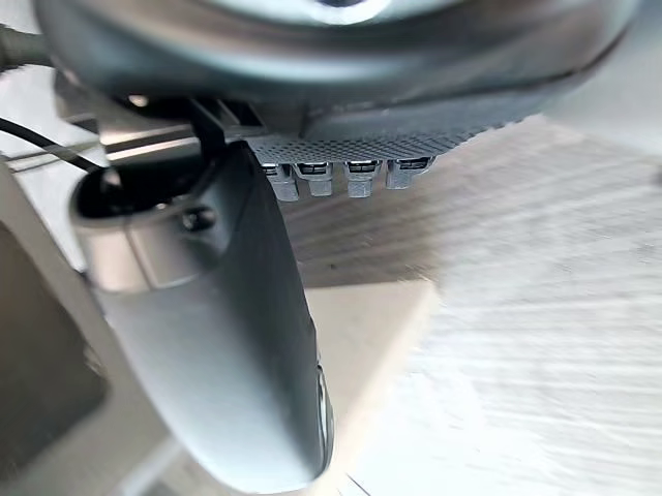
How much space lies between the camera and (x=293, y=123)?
0.063m

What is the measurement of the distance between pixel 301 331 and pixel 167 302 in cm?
3.3

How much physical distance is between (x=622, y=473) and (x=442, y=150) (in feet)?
3.451

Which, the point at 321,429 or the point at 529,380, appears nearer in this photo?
the point at 321,429

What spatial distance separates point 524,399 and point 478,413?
145 mm

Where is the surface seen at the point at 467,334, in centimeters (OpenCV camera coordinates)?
(32.3, 19.9, 77.1)

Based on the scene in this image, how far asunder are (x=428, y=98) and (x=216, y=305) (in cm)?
5.1

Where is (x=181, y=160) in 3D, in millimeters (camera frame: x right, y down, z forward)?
(-26, -16, 52)

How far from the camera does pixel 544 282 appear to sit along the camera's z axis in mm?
628

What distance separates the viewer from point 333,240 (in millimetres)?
856

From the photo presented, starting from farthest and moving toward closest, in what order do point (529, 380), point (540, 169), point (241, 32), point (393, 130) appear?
point (529, 380) > point (540, 169) > point (393, 130) > point (241, 32)

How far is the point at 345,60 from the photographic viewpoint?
0.045 meters

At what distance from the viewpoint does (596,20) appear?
4.6 centimetres

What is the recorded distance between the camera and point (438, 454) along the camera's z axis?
1.006 m

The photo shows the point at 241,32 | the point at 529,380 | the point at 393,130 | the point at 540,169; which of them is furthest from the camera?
the point at 529,380

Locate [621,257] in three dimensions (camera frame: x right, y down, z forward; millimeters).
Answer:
(502, 6, 545)

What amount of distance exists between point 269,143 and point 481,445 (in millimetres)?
1097

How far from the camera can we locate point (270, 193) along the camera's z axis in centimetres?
7.0

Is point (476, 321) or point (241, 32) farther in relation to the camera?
point (476, 321)

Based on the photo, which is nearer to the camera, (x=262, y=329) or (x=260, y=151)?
(x=262, y=329)

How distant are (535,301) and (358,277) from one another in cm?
41.8

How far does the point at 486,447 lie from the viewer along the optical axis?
35.16 inches

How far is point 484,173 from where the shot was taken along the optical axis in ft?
1.972
